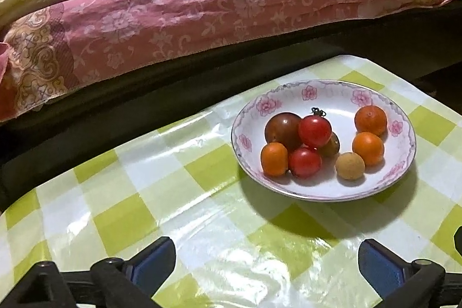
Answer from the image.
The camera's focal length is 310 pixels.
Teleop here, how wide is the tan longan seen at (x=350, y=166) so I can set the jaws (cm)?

Around 2.8 cm

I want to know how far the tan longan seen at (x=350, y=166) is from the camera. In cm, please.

Around 27.1 cm

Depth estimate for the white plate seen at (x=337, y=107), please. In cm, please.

Around 35.2 cm

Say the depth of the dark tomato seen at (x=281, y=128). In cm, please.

Around 28.9 cm

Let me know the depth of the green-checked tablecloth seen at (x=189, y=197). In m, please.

Around 0.291 m

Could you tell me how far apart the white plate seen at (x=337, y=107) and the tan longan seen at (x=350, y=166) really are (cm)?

Around 10.6 cm

